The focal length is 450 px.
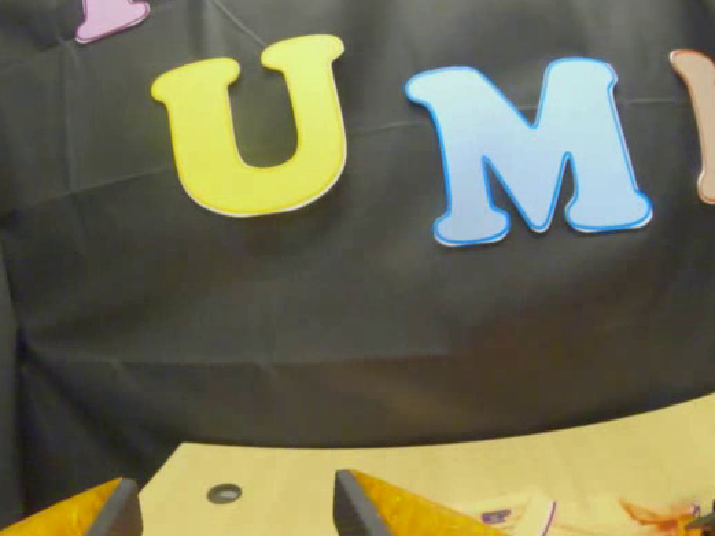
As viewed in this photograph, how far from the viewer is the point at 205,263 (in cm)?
77.4

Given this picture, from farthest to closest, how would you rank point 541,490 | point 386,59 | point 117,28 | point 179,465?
point 117,28, point 386,59, point 179,465, point 541,490

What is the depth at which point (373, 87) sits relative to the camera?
755mm

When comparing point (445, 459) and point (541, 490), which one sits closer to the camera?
point (541, 490)

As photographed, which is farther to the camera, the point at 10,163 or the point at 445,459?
the point at 10,163

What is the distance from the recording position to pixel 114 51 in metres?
0.81

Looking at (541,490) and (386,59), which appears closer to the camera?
(541,490)

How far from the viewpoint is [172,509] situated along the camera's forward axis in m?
0.56

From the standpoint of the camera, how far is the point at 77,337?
80.5 cm

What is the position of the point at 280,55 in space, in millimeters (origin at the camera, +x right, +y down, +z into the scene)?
(-125, -483, 778)

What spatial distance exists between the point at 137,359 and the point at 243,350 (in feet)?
0.78

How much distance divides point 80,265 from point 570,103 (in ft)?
3.48

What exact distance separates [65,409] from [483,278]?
965 millimetres

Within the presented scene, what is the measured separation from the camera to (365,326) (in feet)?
2.45

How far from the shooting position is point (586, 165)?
69.6cm

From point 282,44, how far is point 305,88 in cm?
13.4

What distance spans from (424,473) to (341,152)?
2.098 ft

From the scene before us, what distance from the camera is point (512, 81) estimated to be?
0.73 meters

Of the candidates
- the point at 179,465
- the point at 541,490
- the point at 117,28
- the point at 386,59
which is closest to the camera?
the point at 541,490

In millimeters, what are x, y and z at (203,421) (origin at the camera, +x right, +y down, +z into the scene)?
(-293, 353, 790)

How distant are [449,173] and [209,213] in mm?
442

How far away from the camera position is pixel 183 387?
0.79 metres

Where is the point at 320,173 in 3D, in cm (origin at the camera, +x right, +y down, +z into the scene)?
(-6.0, -19.0, 76.3)
